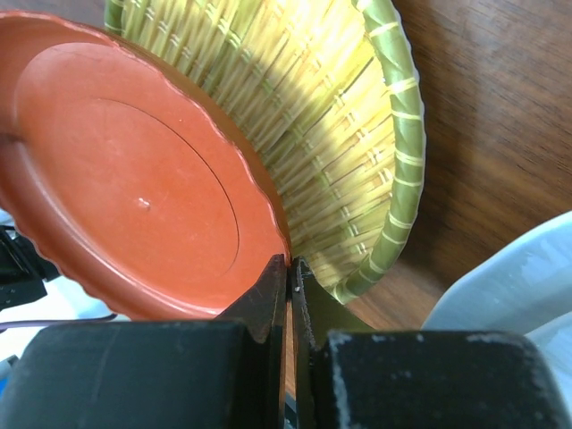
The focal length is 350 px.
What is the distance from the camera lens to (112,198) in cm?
18.0

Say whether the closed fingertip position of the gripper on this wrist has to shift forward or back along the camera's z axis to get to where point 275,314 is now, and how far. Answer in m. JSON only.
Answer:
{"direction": "back", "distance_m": 0.064}

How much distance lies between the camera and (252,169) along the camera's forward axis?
4.44 inches

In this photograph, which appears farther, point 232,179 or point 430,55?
point 232,179

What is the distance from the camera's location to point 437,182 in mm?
125

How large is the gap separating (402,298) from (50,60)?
6.86 inches

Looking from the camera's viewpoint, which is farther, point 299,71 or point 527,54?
point 299,71

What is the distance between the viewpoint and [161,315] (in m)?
0.202

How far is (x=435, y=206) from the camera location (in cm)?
12.9

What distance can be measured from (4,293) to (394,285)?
0.352 m

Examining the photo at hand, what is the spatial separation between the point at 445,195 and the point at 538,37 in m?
0.053

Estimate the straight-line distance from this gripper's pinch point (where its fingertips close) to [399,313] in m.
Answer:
0.060

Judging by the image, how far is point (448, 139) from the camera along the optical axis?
116mm

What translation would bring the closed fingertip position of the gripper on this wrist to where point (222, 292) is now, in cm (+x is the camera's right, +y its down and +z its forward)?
(-3.5, 2.0, 3.3)

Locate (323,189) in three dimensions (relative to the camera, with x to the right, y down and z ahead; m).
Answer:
(0.012, -0.012, 0.142)

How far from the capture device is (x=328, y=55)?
0.370ft

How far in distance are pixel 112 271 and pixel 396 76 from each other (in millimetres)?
193

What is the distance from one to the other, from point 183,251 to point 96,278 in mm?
71

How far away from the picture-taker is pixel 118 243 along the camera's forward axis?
0.200 metres

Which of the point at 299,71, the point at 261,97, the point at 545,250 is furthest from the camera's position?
the point at 261,97

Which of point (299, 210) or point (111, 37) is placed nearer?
point (111, 37)

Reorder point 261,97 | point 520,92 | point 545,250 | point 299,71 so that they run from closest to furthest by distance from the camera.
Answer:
point 545,250 → point 520,92 → point 299,71 → point 261,97

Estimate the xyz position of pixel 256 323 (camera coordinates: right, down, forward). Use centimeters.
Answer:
(-0.8, 2.3, 7.7)

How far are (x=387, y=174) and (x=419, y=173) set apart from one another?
0.013 m

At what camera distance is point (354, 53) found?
0.105m

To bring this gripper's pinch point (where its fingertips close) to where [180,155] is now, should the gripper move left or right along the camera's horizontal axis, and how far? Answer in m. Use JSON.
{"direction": "left", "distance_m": 0.044}

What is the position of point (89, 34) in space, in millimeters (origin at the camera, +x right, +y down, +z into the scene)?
(-66, -60, 112)
